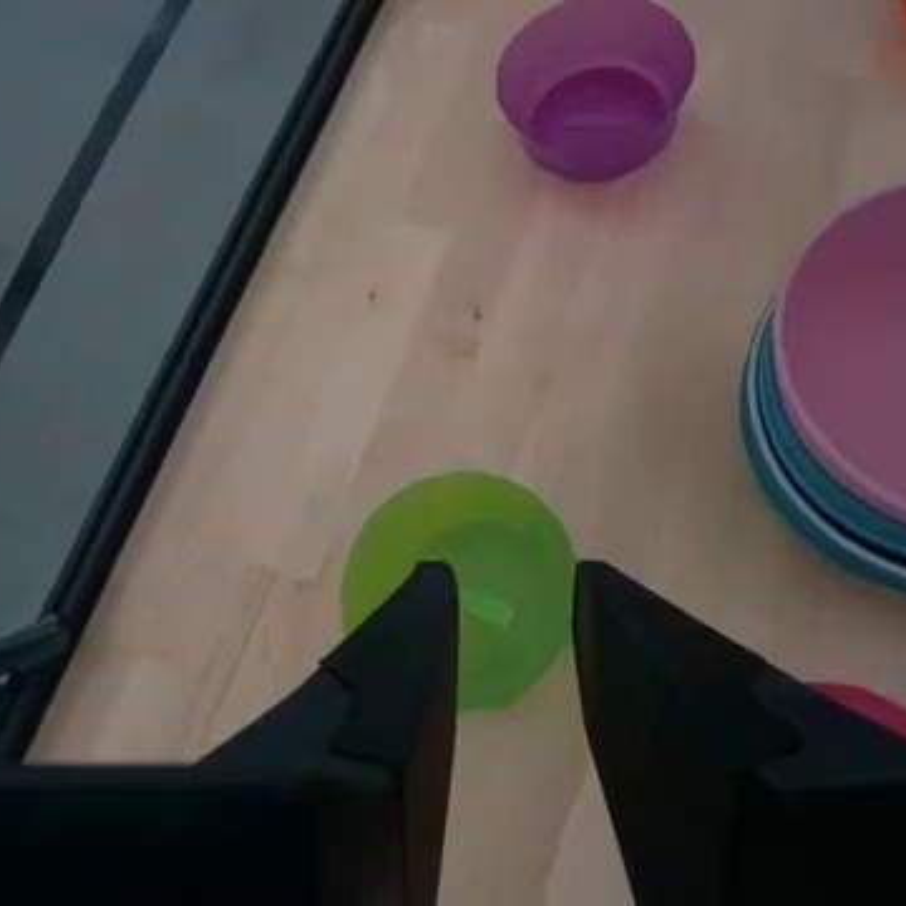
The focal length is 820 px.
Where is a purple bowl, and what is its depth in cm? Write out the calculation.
Position in the image: (597, 64)
Endpoints: (497, 90), (685, 90)
Span in the image = 685 - 497 = 188 px
Physical span: about 11.7 cm
Distance from the camera = focal length * physical span / span in the image = 820 * 11.7 / 188 = 51.0 cm
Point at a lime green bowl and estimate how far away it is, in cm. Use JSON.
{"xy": [469, 519], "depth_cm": 44.9}
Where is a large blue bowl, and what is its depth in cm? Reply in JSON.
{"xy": [892, 537], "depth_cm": 30.8}
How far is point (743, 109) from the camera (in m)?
0.514
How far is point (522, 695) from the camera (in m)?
0.424
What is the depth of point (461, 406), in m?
0.485
